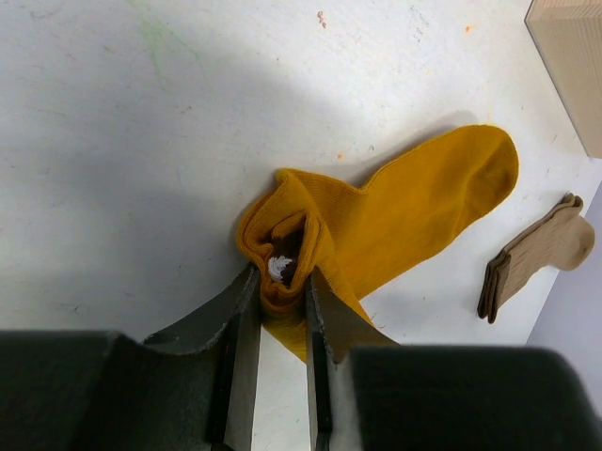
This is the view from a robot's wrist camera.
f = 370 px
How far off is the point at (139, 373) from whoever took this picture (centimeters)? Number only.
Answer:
3.2
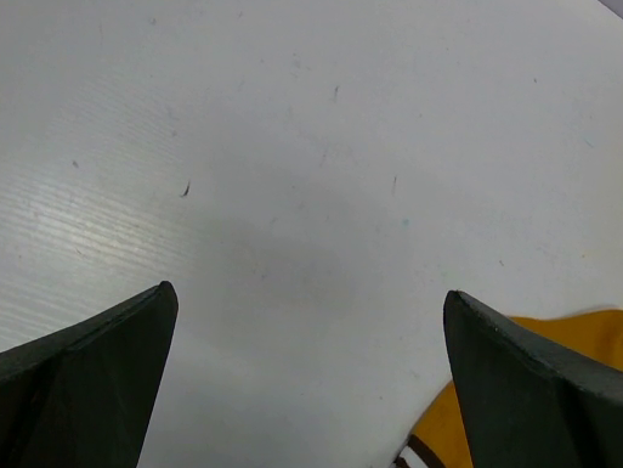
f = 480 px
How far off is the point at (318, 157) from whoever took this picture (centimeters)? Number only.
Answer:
36.5
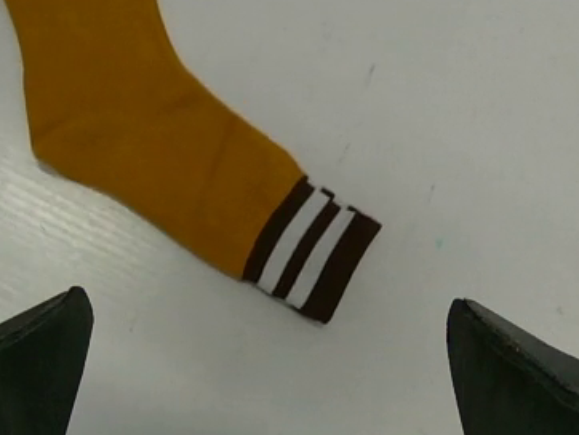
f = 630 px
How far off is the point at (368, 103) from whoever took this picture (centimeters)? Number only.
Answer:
40.3
